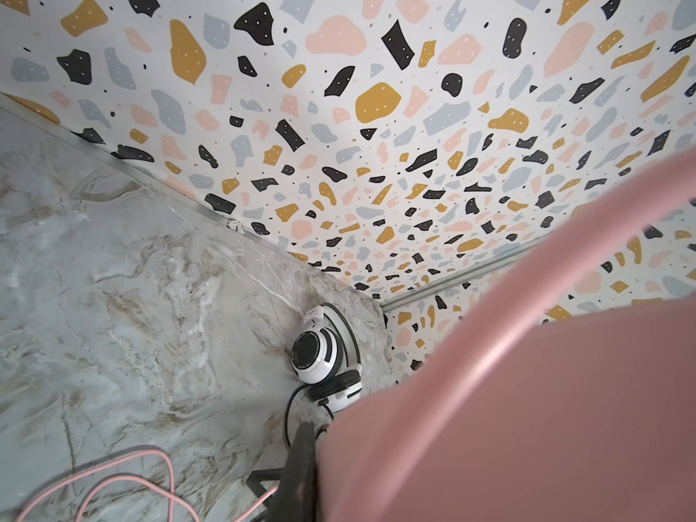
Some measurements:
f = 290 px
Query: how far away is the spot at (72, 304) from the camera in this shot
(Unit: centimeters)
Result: 30.5
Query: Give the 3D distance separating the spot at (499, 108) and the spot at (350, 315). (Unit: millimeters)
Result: 538
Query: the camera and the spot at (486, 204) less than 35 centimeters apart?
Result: Nope.
